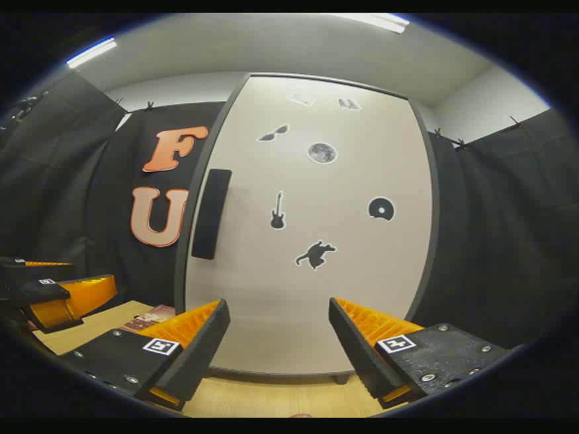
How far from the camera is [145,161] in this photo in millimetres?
846

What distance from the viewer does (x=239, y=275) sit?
274 mm

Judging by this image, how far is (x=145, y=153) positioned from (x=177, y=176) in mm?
279

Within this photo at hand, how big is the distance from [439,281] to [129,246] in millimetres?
1602

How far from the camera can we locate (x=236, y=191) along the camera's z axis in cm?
29.4

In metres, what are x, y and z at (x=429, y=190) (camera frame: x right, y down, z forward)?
(0.233, -0.050, 0.290)

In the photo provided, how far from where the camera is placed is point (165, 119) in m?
0.852

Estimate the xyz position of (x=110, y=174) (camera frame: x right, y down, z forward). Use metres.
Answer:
(-0.946, -0.268, 0.790)

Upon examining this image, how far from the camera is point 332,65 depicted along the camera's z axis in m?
1.305

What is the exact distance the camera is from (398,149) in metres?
0.310

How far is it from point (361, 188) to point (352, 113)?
0.172 meters

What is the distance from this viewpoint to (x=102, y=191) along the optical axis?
77.1 cm

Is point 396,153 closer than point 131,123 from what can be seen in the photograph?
Yes

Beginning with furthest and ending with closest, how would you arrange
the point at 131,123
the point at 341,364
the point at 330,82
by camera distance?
the point at 131,123 > the point at 330,82 > the point at 341,364

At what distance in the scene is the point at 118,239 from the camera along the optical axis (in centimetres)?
82.0

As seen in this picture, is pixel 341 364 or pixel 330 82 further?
pixel 330 82

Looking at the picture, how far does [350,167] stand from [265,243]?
0.179 m
